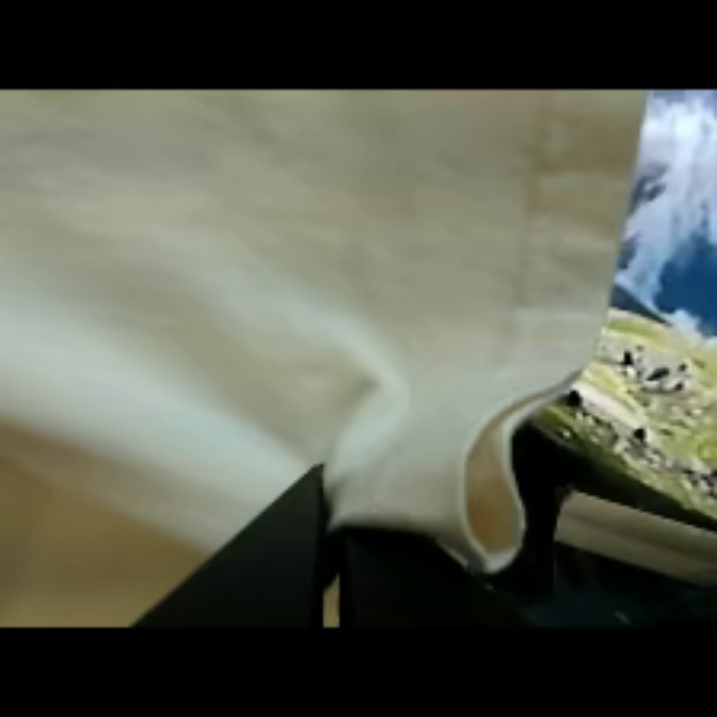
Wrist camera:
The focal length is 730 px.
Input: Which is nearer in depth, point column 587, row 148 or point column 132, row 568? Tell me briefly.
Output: Closer: point column 587, row 148
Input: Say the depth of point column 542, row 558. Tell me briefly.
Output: About 0.235 m.
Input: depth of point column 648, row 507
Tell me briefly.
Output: Somewhere near 0.227 m.
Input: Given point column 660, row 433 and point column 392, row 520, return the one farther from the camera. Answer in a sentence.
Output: Point column 660, row 433 is the farther one.
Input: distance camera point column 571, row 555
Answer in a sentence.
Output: It's about 0.233 m away.
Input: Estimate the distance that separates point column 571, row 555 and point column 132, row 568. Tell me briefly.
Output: Roughly 0.144 m in a straight line.
